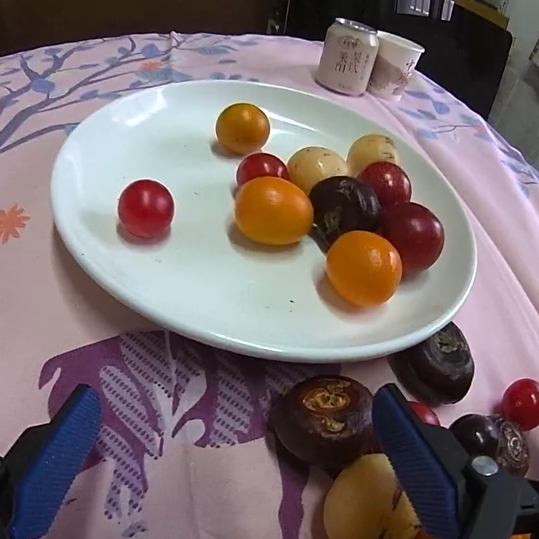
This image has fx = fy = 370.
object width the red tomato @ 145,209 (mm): 28
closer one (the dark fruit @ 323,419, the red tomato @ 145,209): dark fruit
